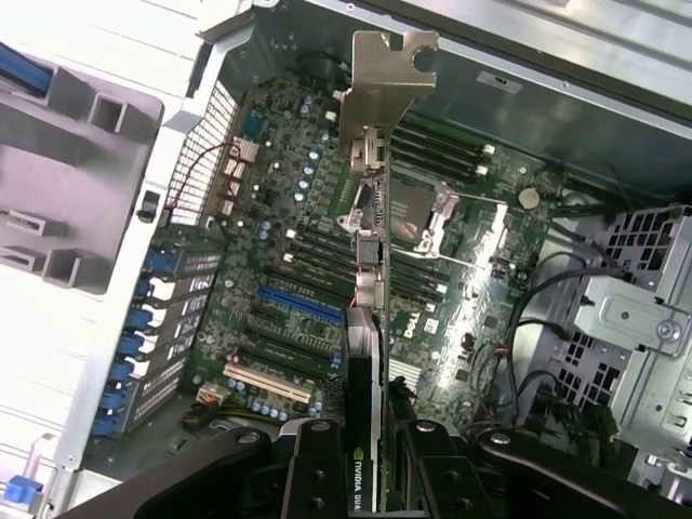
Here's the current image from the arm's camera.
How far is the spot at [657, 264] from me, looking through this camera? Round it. 0.34 m.
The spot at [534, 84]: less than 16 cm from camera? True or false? False.
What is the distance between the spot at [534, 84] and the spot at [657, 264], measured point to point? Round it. 0.19 m.
